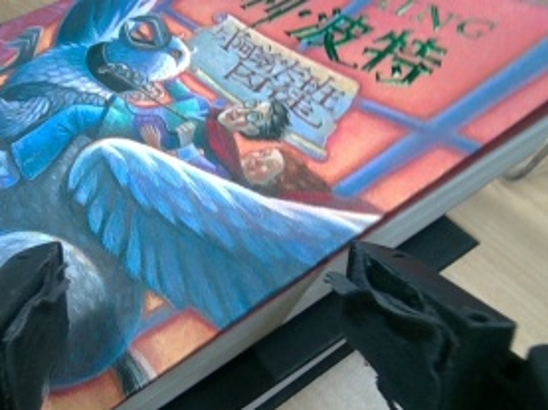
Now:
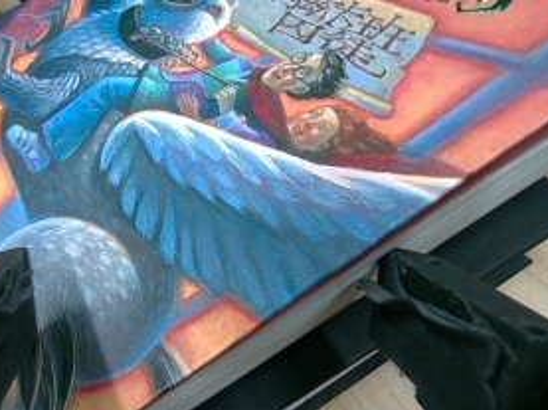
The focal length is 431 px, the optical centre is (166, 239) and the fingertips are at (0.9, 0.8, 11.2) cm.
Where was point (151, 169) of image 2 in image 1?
[117, 191]
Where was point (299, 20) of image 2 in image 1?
[250, 71]
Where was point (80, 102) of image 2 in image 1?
[49, 125]
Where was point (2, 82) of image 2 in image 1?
out of view
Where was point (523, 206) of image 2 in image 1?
[428, 240]
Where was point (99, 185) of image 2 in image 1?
[67, 203]
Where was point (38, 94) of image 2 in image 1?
[7, 115]
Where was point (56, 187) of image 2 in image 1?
[24, 203]
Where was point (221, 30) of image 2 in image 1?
[181, 71]
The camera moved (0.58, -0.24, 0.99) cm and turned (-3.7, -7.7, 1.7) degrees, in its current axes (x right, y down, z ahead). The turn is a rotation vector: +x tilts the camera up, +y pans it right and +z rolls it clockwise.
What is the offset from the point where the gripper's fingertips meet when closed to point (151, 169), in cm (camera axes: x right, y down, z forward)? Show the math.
Match in image 1: (117, 191)
Lens distortion: small
With the camera's turn undone = (117, 191) rotated by (3.7, 7.7, -1.7) degrees = (173, 164)
Parallax in x = 173 - 151 = 22 px
Pixels from centre = 173 - 166 = 7 px
Depth = (focal length * move right - pixels from centre * move ahead) / parallax = (431 * 0.58 - 7 * 0.99) / 22 = (249.98 - 6.93) / 22 = 243.05 / 22 = 11.0 cm
Right of the camera = (x - centre x) * depth / focal length = (151 - 166) * 11.0 / 431 = -0.4 cm
Down from the camera = (y - centre y) * depth / focal length = (169 - 239) * 11.0 / 431 = -1.8 cm
From the fingertips = (right, down, depth) - fingertips = (-0.4, -1.8, 11.0) - (0.9, 0.8, 11.2) = (-1.3, -2.6, -0.2) cm
Would closing now pinch that exact spot? no
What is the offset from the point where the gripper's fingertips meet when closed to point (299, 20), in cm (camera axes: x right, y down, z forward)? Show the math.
Match in image 1: (250, 71)
Lens distortion: small, but there's too little parallax to triangulate reliably
Estimated depth ~ 13.2 cm
Right of the camera = (x - centre x) * depth / focal length = (299 - 166) * 13.2 / 431 = 4.1 cm
Down from the camera = (y - centre y) * depth / focal length = (20 - 239) * 13.2 / 431 = -6.7 cm
From the fingertips = (right, down, depth) - fingertips = (4.1, -6.7, 13.2) - (0.9, 0.8, 11.2) = (3.2, -7.5, 2.0) cm
Would closing now pinch that exact spot? no
